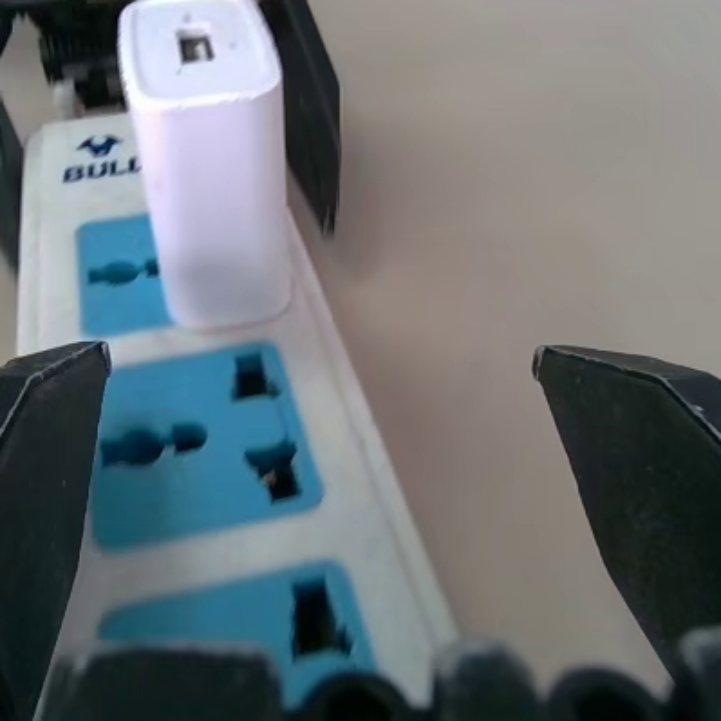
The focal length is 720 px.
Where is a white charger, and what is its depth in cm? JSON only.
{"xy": [199, 67], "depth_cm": 12.5}
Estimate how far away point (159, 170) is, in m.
0.124
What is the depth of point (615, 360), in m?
0.088
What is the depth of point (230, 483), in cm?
11.9
